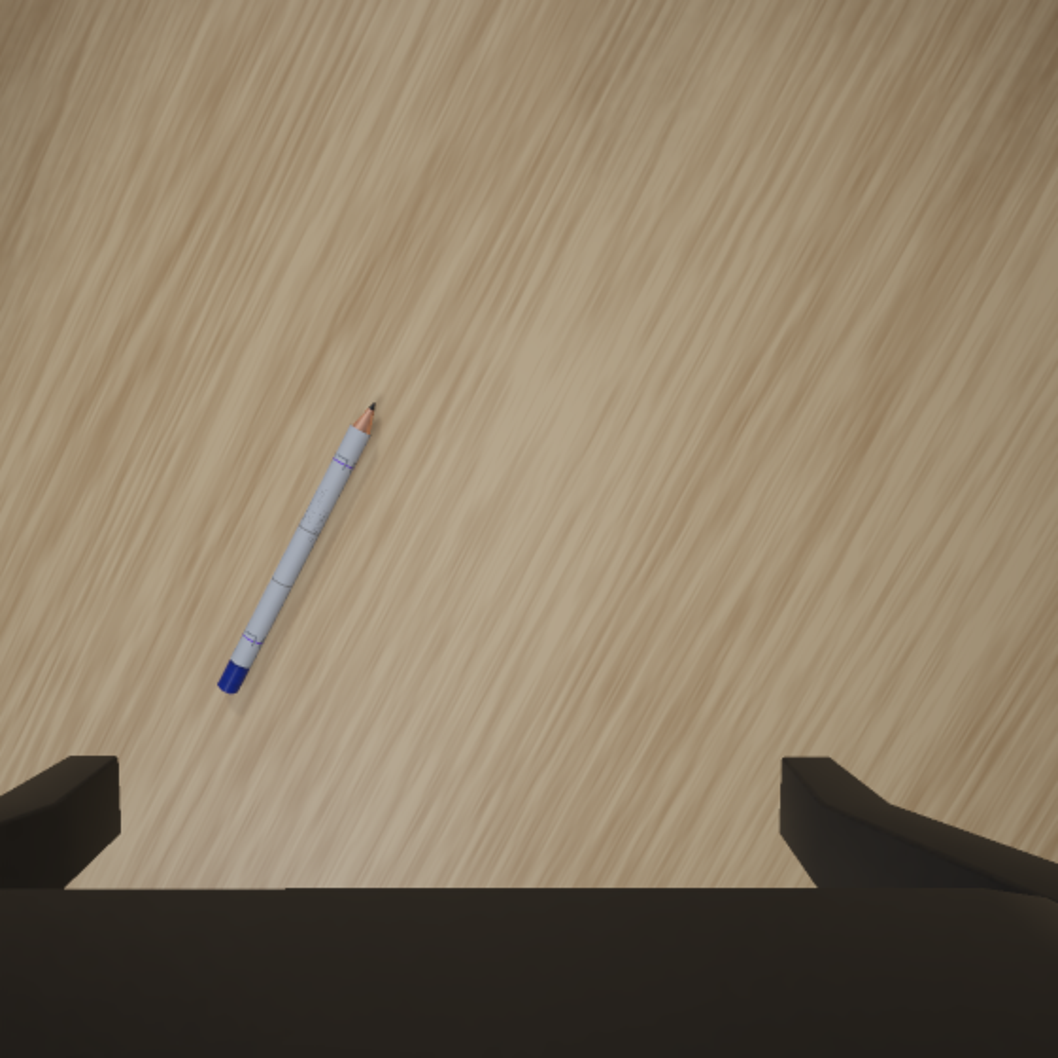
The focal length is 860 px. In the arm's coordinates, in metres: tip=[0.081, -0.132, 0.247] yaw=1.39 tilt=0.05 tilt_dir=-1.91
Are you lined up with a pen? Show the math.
Pen: pixel (297, 552)
Spot straight below the gripper: (518, 590)
Error right in the image ≈ -0.088 m
Error up in the image ≈ 0.014 m
Image right, in the arm's axes = (cos(yaw), sin(yaw)) = (cos(1.39), sin(1.39)) = (0.180, 0.984)
Image up, in the arm's axes = (-sin(yaw), cos(yaw)) = (-0.984, 0.180)
Move = error right * image right + error up * image up = -0.088 * (0.180, 0.984) + 0.014 * (-0.984, 0.180) = (-0.030, -0.084) m
Goal = tip + move = (0.081, -0.132) + (-0.030, -0.084) = (0.051, -0.216) m
Distance to move = sqrt((-0.030)^2 + (-0.084)^2) = 0.089 m
Lined up (within 0.02 m)? 0.089 >= 0.02, so no
